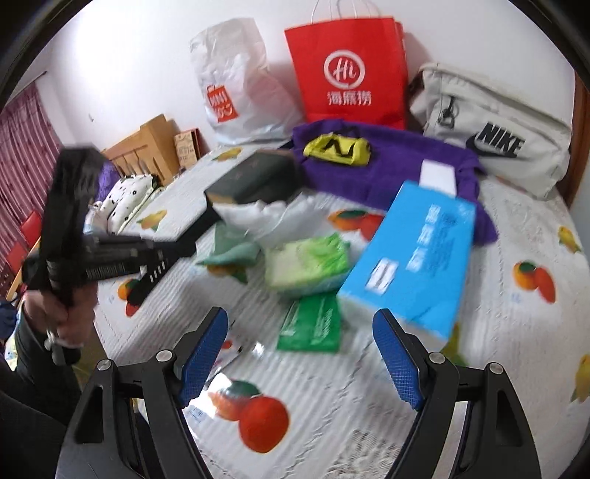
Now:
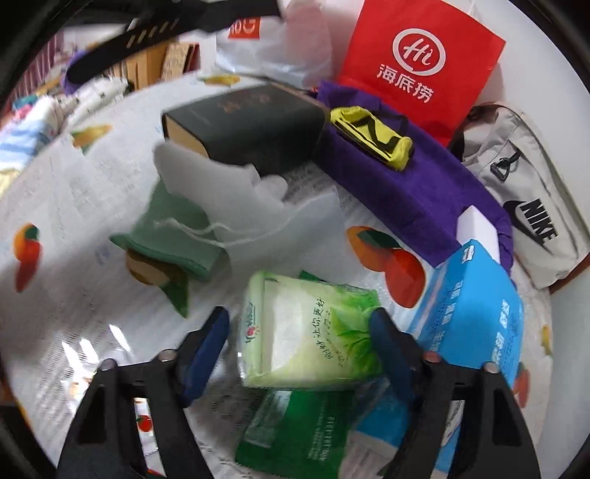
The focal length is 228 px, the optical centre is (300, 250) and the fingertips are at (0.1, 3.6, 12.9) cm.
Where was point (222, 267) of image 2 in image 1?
[262, 256]
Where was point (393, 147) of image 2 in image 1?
[352, 151]
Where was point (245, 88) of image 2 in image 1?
[243, 160]
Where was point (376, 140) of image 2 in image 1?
[340, 152]
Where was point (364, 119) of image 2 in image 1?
[330, 141]
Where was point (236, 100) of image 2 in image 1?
[240, 170]
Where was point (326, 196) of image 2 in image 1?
[300, 201]
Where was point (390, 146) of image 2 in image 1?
[351, 152]
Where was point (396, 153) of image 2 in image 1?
[354, 155]
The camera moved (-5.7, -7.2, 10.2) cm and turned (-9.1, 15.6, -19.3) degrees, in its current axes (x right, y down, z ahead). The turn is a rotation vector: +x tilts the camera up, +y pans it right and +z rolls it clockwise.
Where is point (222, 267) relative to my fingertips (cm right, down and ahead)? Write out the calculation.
In image 1: (262, 256)
Lens distortion: small
With the camera's turn undone = (262, 256) rotated by (9.1, -15.6, 19.3) degrees = (200, 194)
Disparity in y = 194 − 267 = -73 px
Pixels from centre = 194 − 250 = -56 px
Depth = (focal length × move down − pixels from centre × move ahead) / disparity = (228 × (-7.2) − (-56) × 10.2) / (-73) = (-1641.6 − (-571.2)) / (-73) = -1070.4 / (-73) = 14.7 cm
Right of the camera ≈ -5.2 cm
Down from the camera ≈ 1.1 cm
From the fingertips = (right, down, depth) − fingertips = (-5.2, 1.1, 14.7) − (0.1, 3.6, 12.9) = (-5.3, -2.5, 1.8) cm
If I closed now, would that point be between the fingertips? no
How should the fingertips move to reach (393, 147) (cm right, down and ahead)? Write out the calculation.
In image 1: (352, 151)
Lens distortion: noticeable, but triangulation still works here
With the camera's turn undone = (352, 151) rotated by (9.1, -15.6, 19.3) degrees = (328, 125)
Disparity in x = 328 − 393 = -65 px
Pixels from centre = 328 − 300 = 28 px
Depth = (focal length × move right − pixels from centre × move ahead) / disparity = (228 × (-5.7) − 28 × 10.2) / (-65) = (-1299.6 − 285.6) / (-65) = -1585.2 / (-65) = 24.4 cm
Right of the camera ≈ 11.6 cm
Down from the camera ≈ -12.8 cm
From the fingertips = (right, down, depth) − fingertips = (11.6, -12.8, 24.4) − (0.1, 3.6, 12.9) = (11.5, -16.4, 11.5) cm
If I closed now, would that point be between the fingertips? no
